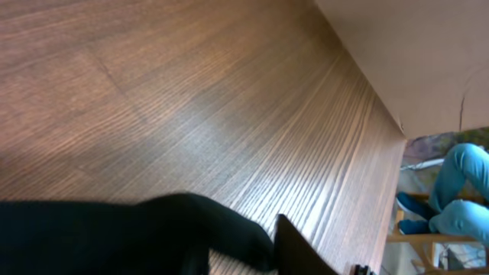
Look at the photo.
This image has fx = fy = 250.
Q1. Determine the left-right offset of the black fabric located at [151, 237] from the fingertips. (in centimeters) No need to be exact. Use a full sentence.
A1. To line the gripper up with the black fabric located at [151, 237], it needs to move 8 cm to the left.

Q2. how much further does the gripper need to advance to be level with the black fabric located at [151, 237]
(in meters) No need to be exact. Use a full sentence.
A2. The remaining forward travel before the fingers are even with the black fabric located at [151, 237] is 0.08 m.

